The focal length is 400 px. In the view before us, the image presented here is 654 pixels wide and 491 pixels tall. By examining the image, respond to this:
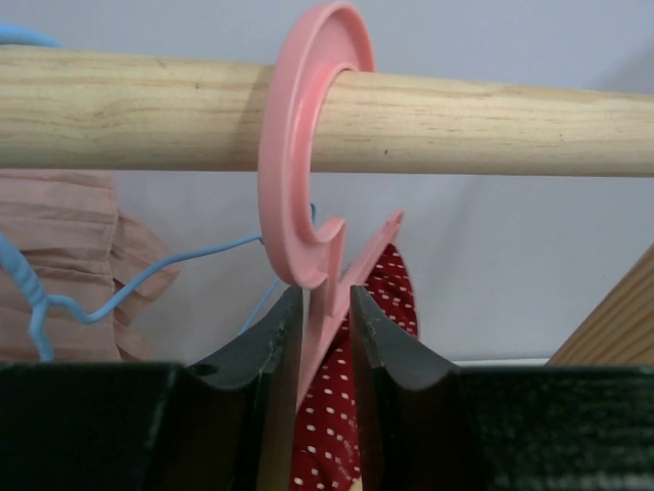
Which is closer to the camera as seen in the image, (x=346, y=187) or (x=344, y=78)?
(x=344, y=78)

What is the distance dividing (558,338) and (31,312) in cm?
81.3

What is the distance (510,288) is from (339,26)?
0.615 metres

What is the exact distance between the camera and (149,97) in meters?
0.087

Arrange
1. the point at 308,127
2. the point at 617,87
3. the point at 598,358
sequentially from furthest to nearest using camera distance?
the point at 617,87 → the point at 598,358 → the point at 308,127

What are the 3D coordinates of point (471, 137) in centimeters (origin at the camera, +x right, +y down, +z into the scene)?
(3.9, -2.9, 10.8)

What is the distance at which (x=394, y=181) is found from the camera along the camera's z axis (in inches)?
18.55

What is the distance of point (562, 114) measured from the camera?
11.3cm

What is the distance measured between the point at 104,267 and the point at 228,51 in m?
0.213

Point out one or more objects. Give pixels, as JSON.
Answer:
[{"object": "pink plastic hanger", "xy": [296, 153]}, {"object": "thin blue wire hanger", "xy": [153, 270]}]

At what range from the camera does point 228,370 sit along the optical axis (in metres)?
0.077

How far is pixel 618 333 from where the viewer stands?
0.245m

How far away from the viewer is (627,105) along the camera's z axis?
4.75 inches

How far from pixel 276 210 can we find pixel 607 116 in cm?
10.3

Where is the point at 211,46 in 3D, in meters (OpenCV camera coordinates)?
(-0.101, -0.174, 0.354)

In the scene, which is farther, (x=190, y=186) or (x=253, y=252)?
(x=253, y=252)

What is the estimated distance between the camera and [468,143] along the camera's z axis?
109 millimetres

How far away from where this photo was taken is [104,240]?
0.306m
